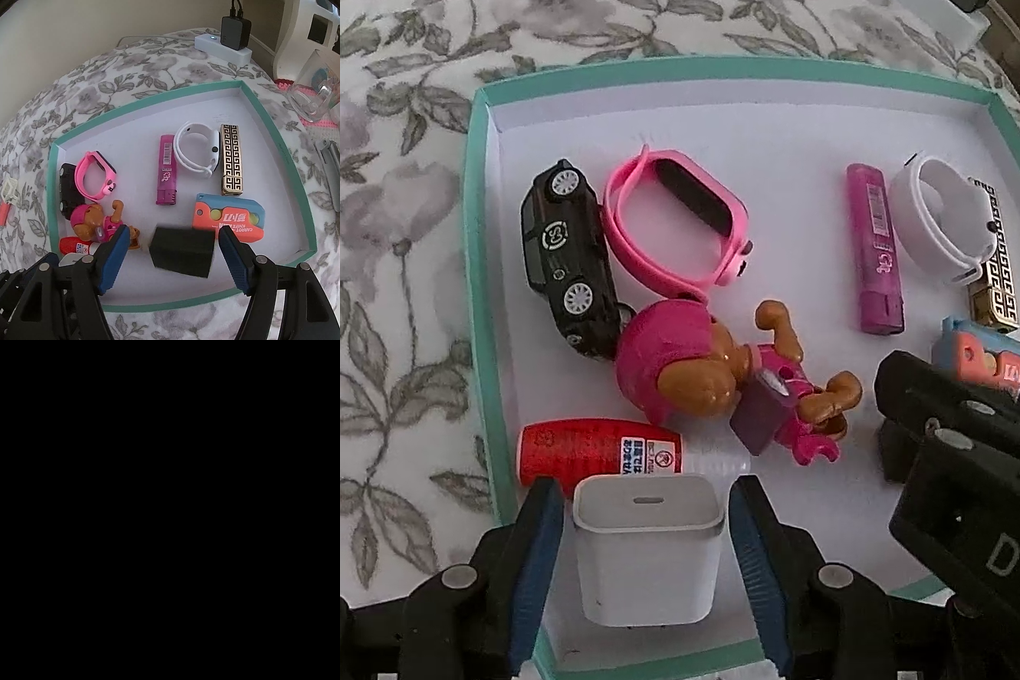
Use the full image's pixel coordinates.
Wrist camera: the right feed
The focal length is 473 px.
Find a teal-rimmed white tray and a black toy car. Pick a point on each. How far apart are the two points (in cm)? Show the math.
Teal-rimmed white tray: at (480, 302), depth ≈ 15.3 cm
Black toy car: at (569, 259), depth ≈ 14.8 cm
Offset across the image ≈ 3.4 cm
Depth offset = 15.3 − 14.8 = 0.5 cm
Distance = √(offset across the image² + depth offset²) = √(3.4² + 0.5²) = 3.4 cm
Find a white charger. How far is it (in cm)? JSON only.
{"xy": [649, 551], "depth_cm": 12.1}
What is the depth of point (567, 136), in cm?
19.5
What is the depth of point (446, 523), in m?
0.161
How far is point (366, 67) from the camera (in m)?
0.208
